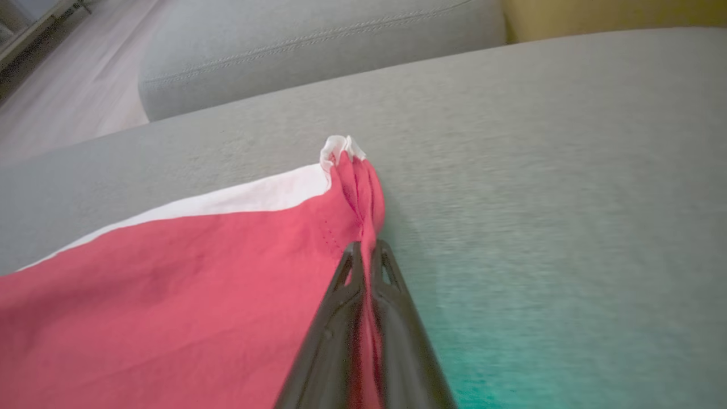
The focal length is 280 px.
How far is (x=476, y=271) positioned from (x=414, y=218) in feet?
0.13

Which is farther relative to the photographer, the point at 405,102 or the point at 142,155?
the point at 142,155

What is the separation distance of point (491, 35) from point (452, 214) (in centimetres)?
34.6

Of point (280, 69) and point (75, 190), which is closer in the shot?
point (75, 190)

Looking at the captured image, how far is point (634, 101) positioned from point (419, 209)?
148 millimetres

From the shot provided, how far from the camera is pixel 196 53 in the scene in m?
0.40

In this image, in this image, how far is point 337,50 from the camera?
1.185ft

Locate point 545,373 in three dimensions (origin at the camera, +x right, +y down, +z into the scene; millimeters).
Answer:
(66, 53, 100)

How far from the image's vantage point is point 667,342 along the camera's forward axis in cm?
9.6

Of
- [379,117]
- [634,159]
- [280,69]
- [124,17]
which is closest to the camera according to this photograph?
[634,159]

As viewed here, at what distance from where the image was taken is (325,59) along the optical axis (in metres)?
0.37

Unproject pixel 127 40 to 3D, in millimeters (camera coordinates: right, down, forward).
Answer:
(-1429, -1129, 1611)

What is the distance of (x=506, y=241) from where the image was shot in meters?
0.13

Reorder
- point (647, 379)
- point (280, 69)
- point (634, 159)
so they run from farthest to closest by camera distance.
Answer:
point (280, 69) → point (634, 159) → point (647, 379)

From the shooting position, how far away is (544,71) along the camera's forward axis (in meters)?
0.19

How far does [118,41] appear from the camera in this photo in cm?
164.9

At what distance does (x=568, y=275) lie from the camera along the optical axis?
114 mm

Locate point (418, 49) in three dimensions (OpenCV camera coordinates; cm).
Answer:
(7.0, -22.9, 35.5)

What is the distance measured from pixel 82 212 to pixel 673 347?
35.3 centimetres

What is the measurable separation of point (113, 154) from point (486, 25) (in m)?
0.44

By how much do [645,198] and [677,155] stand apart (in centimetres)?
3.7

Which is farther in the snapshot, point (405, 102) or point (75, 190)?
point (75, 190)

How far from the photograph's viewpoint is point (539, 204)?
5.24 inches
